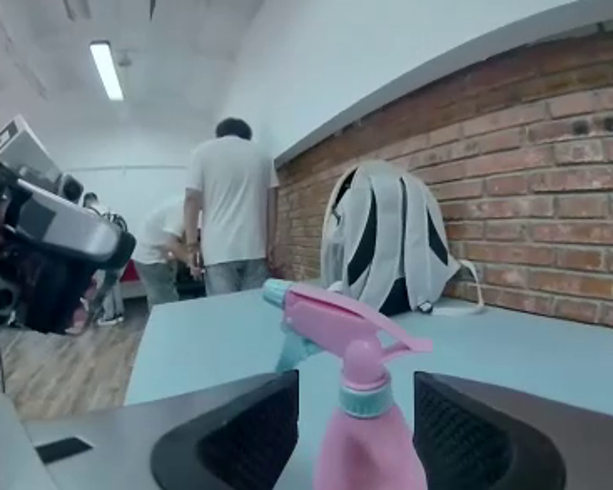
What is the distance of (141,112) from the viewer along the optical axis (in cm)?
339.0

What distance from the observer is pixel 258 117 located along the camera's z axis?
181.5 cm

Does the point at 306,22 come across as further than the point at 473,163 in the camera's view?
Yes

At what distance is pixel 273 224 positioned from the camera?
142.1 centimetres

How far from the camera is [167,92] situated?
3.231 metres

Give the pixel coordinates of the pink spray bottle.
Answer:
(366,474)

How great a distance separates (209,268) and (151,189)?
123.23 inches

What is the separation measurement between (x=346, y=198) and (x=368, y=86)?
0.458 m

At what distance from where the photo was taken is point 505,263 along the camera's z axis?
51.9 cm

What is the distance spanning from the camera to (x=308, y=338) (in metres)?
0.097

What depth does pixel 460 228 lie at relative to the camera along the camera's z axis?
63.6cm

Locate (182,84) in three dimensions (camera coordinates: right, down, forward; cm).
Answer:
(-174.8, -216.3, 306.8)

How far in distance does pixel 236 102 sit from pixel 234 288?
2.075 metres

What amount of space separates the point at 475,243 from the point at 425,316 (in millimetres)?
256

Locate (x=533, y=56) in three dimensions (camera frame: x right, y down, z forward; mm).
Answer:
(527, -480, 379)

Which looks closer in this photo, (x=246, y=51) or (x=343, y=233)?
(x=343, y=233)

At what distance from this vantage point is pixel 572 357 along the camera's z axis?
26.4 centimetres
